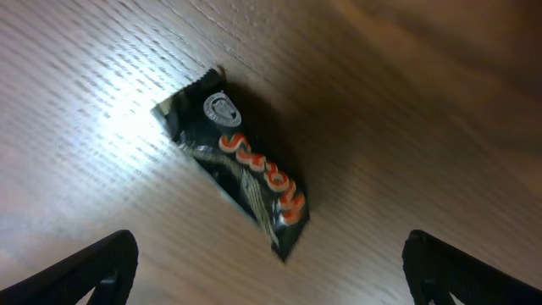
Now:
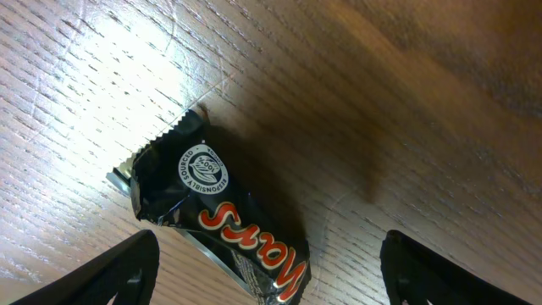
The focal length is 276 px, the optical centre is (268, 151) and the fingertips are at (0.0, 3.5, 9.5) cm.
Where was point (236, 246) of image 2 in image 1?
[248, 167]
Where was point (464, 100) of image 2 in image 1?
[423, 56]
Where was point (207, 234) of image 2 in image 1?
[226, 155]
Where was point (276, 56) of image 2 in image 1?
[277, 25]
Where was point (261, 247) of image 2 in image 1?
[267, 172]
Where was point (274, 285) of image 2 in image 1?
[278, 207]
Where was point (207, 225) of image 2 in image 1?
[225, 146]
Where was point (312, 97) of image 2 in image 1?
[306, 56]
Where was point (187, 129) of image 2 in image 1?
[209, 82]
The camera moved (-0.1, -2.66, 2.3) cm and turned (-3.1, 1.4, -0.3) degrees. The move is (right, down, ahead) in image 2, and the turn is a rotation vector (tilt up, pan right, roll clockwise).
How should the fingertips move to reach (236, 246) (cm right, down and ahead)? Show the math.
In image 1: (248, 167)
Lens distortion: small
Corrected for the turn = (248, 167) rotated by (3.1, -1.4, 0.3) degrees = (241, 152)
Parallax in y = 152 − 246 = -94 px
Pixels from centre = 152 − 151 = 1 px
Depth = (focal length × move down − pixels from centre × move ahead) ÷ parallax = (276 × (-2.66) − 1 × 2.3) ÷ (-94) = (-734.16 − 2.3) ÷ (-94) = -736.46 ÷ (-94) = 7.8 cm
Right of the camera = (x − centre x) × depth ÷ focal length = (236 − 268) × 7.8 ÷ 276 = -0.9 cm
Down from the camera = (y − centre y) × depth ÷ focal length = (246 − 151) × 7.8 ÷ 276 = 2.7 cm
From the fingertips = (right, down, depth) − fingertips = (-0.9, 2.7, 7.8) − (0.0, 3.5, 9.5) = (-0.9, -0.8, -1.7) cm
Would closing now pinch that exact spot? maybe
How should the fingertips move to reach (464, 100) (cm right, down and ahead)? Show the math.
In image 1: (423, 56)
Lens distortion: small
Corrected for the turn = (423, 56) rotated by (3.1, -1.4, 0.3) degrees = (418, 41)
Parallax in y = 41 − 100 = -59 px
Pixels from centre = 41 − 151 = -110 px
Depth = (focal length × move down − pixels from centre × move ahead) ÷ parallax = (276 × (-2.66) − (-110) × 2.3) ÷ (-59) = (-734.16 − (-253)) ÷ (-59) = -481.16 ÷ (-59) = 8.2 cm
Right of the camera = (x − centre x) × depth ÷ focal length = (464 − 268) × 8.2 ÷ 276 = 5.8 cm
Down from the camera = (y − centre y) × depth ÷ focal length = (100 − 151) × 8.2 ÷ 276 = -1.5 cm
From the fingertips = (right, down, depth) − fingertips = (5.8, -1.5, 8.2) − (0.0, 3.5, 9.5) = (5.8, -5.0, -1.3) cm
Would closing now pinch that exact spot? no
